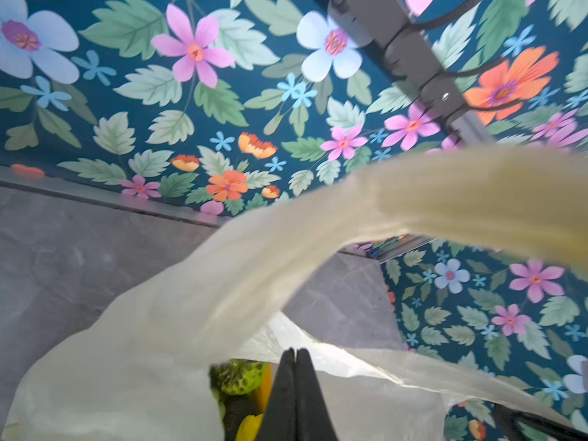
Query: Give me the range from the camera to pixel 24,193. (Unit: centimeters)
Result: approx. 32.2 centimeters
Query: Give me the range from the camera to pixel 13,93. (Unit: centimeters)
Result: approx. 26.4 centimeters
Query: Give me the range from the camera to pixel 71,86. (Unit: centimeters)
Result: approx. 26.9 centimeters
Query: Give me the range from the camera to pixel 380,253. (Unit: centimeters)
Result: approx. 83.3 centimeters
